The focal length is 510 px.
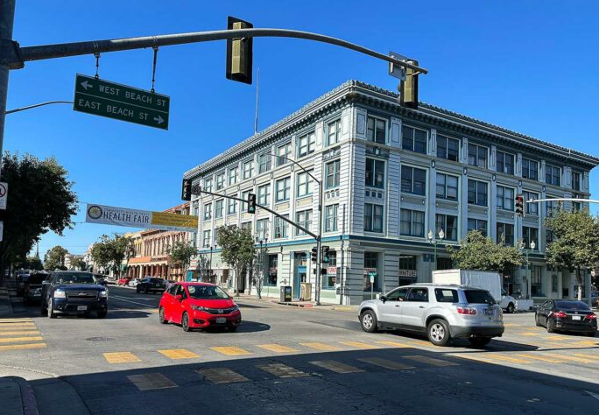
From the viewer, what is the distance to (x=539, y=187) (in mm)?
52508

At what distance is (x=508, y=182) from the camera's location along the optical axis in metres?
50.0

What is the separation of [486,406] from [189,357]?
20.6ft

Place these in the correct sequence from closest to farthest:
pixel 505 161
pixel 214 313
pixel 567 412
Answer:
1. pixel 567 412
2. pixel 214 313
3. pixel 505 161

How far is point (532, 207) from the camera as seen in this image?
52.7 meters

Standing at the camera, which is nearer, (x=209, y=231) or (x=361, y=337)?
(x=361, y=337)

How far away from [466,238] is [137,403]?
133 feet

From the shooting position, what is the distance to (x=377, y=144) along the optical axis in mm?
40845

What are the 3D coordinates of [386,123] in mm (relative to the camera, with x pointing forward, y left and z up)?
(41875, -7171, 6884)

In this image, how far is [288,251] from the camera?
155 feet

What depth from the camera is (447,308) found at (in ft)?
48.3

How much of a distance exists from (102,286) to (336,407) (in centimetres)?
1535

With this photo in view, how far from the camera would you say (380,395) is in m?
7.92

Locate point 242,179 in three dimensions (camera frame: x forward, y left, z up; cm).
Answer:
(5842, 659, 327)

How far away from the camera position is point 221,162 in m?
63.8

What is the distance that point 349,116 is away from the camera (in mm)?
39963

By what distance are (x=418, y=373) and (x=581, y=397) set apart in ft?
9.20

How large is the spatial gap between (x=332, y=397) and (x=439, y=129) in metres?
40.3

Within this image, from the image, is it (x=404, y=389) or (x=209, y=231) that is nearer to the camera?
(x=404, y=389)

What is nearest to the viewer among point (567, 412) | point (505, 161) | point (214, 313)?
point (567, 412)

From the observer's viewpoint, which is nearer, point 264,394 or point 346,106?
point 264,394

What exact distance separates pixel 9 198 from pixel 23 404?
24.5m

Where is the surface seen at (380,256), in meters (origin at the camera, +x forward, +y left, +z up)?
(41.17, -6.55, -3.93)
